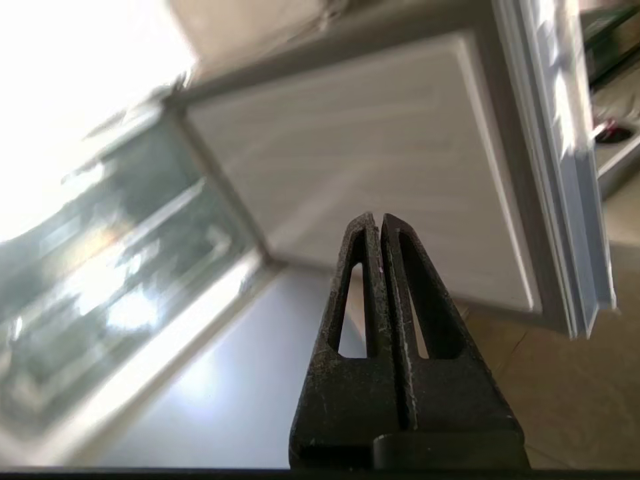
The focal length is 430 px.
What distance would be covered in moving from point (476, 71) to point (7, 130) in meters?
0.57

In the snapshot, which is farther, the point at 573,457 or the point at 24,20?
the point at 573,457

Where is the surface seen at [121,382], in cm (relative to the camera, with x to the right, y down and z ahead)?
(-34.3, 24.6, 75.8)

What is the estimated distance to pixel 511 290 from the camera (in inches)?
18.70

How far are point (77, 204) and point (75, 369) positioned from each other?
0.27 m

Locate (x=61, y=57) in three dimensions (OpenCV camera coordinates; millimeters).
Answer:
(-347, -245, 591)

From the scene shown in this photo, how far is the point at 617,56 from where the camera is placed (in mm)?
810

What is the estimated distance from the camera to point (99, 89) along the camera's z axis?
624 millimetres

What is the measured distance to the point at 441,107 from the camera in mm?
374

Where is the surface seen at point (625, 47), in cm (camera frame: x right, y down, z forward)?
(61.3, -38.7, 81.9)

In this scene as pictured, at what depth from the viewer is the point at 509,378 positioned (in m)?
1.34

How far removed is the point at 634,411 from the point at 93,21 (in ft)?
4.86

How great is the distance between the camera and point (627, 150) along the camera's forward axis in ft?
1.71

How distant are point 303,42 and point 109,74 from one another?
1.145 ft

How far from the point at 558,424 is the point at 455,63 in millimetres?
1202

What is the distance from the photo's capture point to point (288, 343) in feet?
2.94

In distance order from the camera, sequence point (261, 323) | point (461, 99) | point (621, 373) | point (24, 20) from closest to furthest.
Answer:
1. point (461, 99)
2. point (24, 20)
3. point (261, 323)
4. point (621, 373)

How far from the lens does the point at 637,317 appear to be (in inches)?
52.05

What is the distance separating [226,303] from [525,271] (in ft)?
1.93

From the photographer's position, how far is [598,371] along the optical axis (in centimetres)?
123.6

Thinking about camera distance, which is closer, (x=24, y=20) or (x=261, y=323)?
(x=24, y=20)

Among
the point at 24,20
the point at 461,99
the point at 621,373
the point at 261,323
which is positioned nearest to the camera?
the point at 461,99
